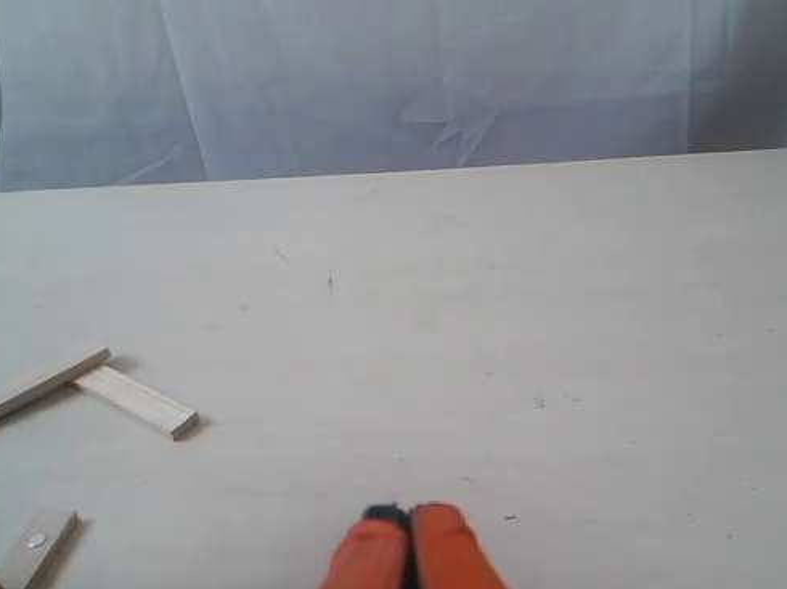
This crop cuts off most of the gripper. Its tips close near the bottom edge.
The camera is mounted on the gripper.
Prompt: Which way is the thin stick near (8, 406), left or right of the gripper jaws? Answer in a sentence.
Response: Measured against the claw, the thin stick near (8, 406) lies left.

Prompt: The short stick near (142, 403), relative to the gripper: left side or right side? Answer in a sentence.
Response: From the hand's current position, the short stick near (142, 403) is to the left.

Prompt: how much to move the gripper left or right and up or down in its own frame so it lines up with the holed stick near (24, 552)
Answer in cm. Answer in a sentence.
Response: The in-plane displacement from the gripper axis to the holed stick near (24, 552) amounts to 17 cm to the left and 13 cm down.

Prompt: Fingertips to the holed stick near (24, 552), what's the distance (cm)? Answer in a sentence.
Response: From the fingertips, the distance to the holed stick near (24, 552) comes to 29 cm.

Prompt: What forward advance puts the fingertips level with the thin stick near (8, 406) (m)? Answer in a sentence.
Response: Moving straight along its axis, the tool tip reaches the level of the thin stick near (8, 406) after 0.29 m.

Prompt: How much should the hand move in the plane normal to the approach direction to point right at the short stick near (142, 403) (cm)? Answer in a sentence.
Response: In gripper coordinates, pointing the fingers straight at the short stick near (142, 403) calls for a shift of 14 cm to the left and 10 cm down.

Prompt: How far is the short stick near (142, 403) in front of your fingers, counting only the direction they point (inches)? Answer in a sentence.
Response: Along the tool axis, the short stick near (142, 403) sits beyond the tool tip by 11 in.

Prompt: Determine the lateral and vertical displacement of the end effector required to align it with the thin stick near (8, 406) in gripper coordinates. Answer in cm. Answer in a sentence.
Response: The sideways and vertical offset from the gripper's axis to the thin stick near (8, 406) is 21 cm to the left and 10 cm down.

